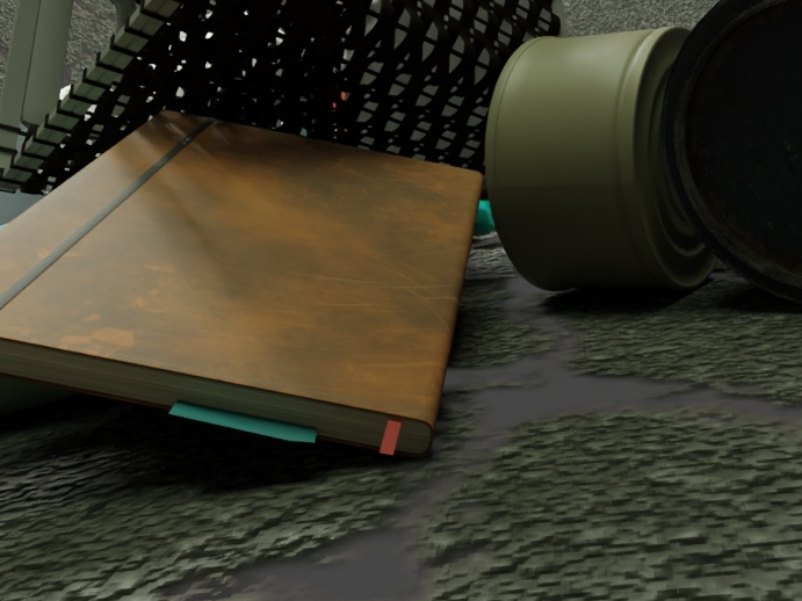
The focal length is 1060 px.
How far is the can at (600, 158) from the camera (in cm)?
51.7
